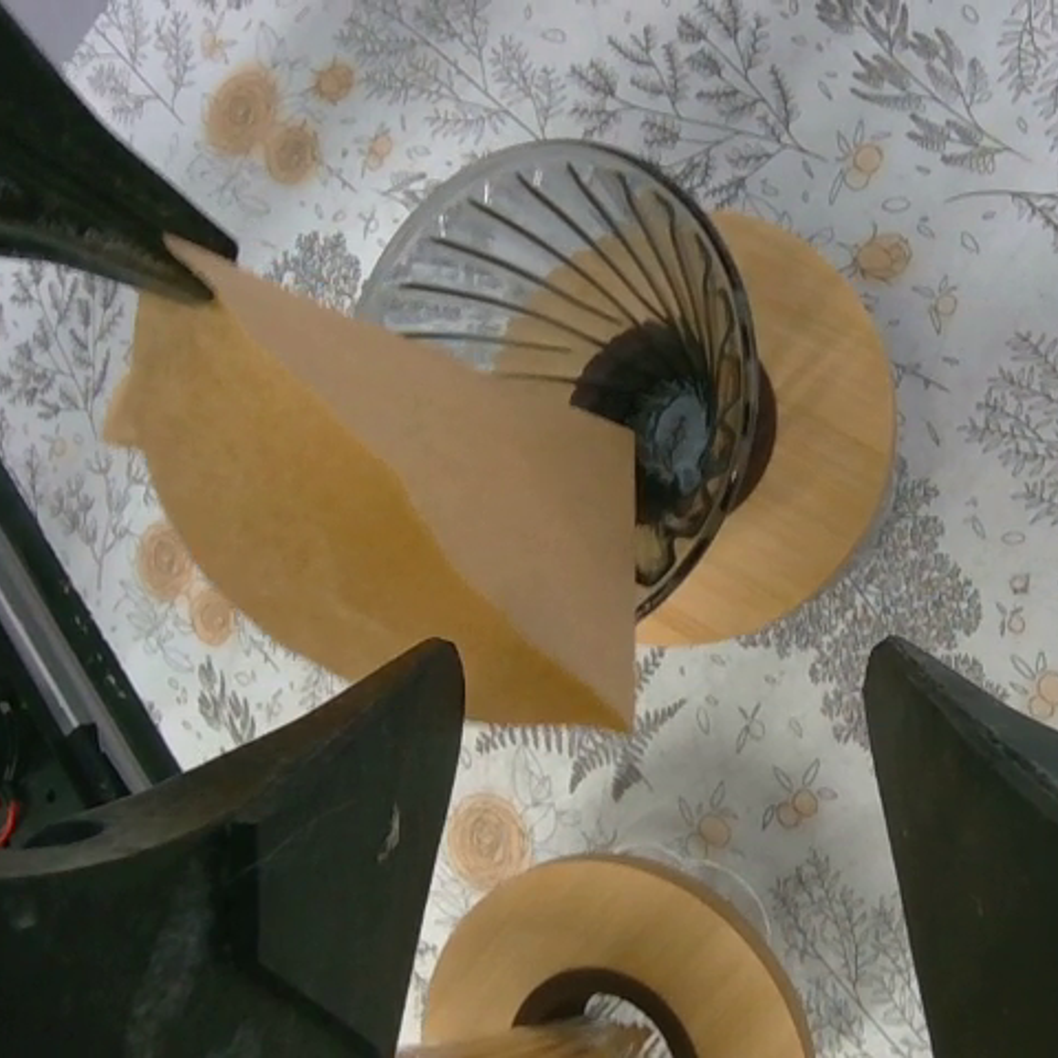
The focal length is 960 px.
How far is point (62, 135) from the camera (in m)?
0.15
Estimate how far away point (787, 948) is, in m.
0.35
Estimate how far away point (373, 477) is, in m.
0.17
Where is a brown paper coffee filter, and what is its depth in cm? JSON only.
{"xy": [395, 505], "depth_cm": 16.7}
